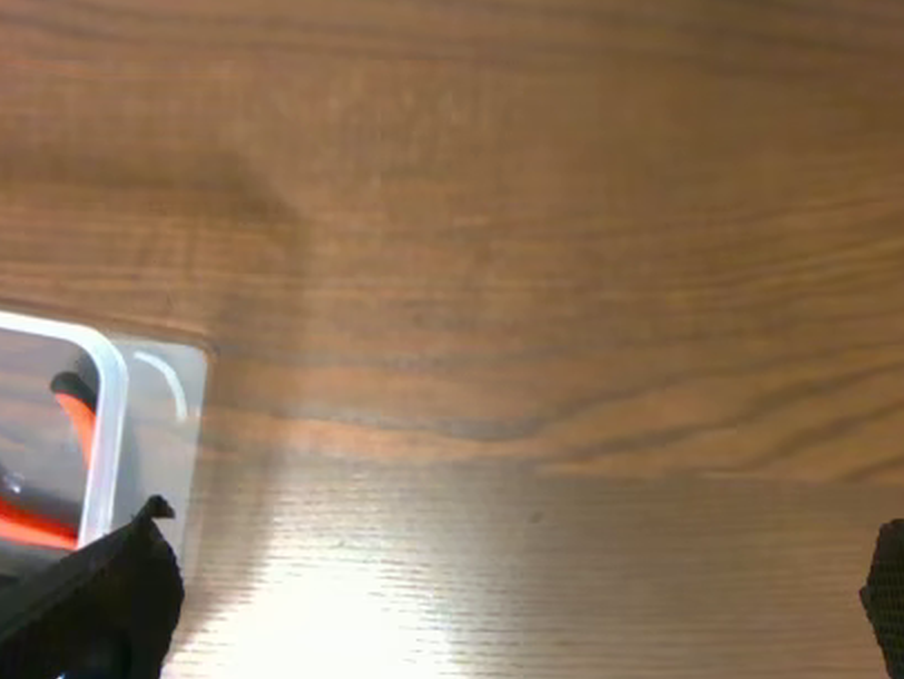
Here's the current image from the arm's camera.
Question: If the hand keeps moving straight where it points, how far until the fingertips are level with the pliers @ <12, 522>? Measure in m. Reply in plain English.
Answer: The forward distance from the fingertips along the approach axis to the pliers @ <12, 522> is 0.190 m.

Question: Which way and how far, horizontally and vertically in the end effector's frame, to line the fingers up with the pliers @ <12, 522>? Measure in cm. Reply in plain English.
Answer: To line the gripper up with the pliers @ <12, 522> in its own frame, it should move 23.7 cm to the left and 15.6 cm down.

